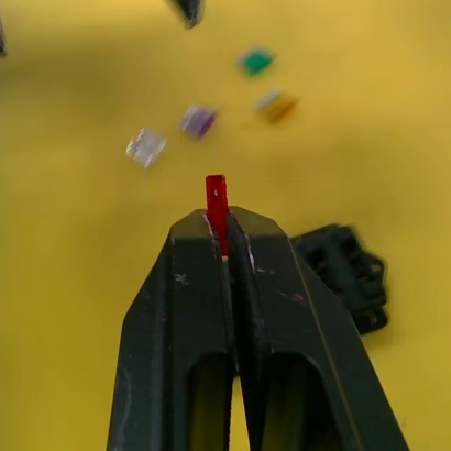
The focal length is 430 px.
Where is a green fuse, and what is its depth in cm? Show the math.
Position in the image: (256, 59)
Edges: (244, 69), (267, 51)
Apparent size = √((267 − 244)² + (69 − 51)²) = 29 px
Physical size ≈ 2.1 cm
Distance from the camera = focal length × physical size / apparent size = 430 × 2.1 / 29 = 31.1 cm
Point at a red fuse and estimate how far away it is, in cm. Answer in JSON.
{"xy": [217, 197], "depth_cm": 9.8}
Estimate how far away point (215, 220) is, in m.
0.093
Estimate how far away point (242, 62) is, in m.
0.297
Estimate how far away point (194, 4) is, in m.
0.155
